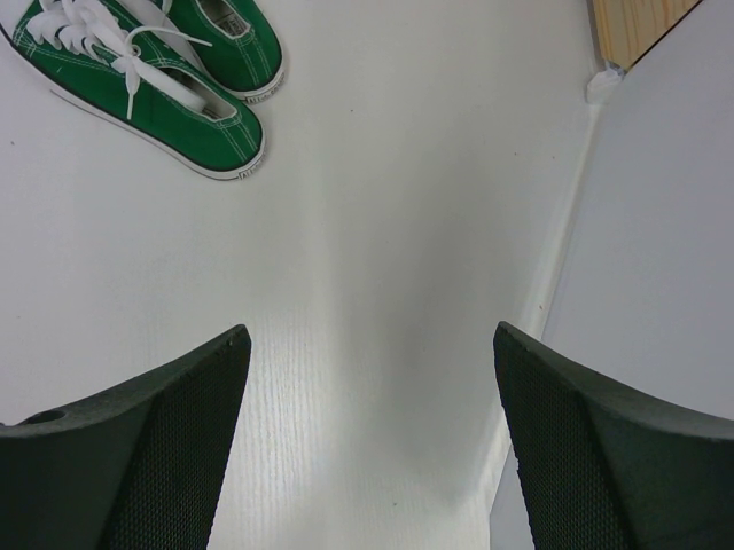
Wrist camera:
What is the depth gap between the gripper fingertips and the green sneaker at pixel 103,62, along the approach direction only (cm)?
About 25.0 cm
How far to the side of the end effector does the green sneaker at pixel 103,62 lie (cm)?
19.6 cm left
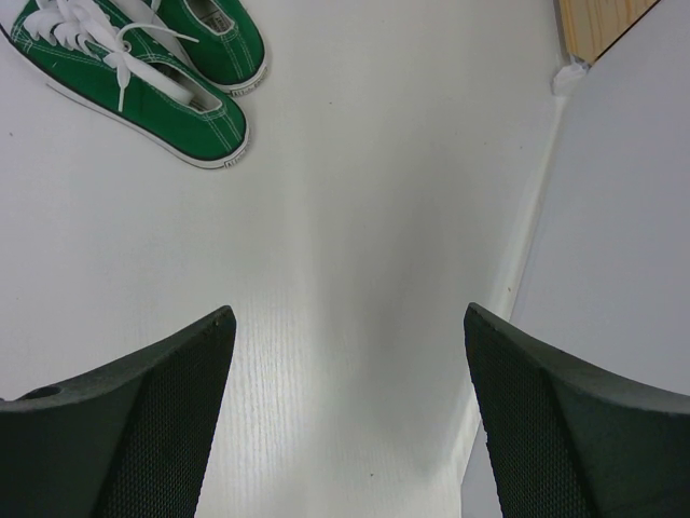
What is the depth gap between the gripper fingertips and the green sneaker at pixel 99,58, along the approach direction only (cm)?
About 24.7 cm
How far to the side of the end effector does the green sneaker at pixel 99,58 lie (cm)?
19.3 cm left
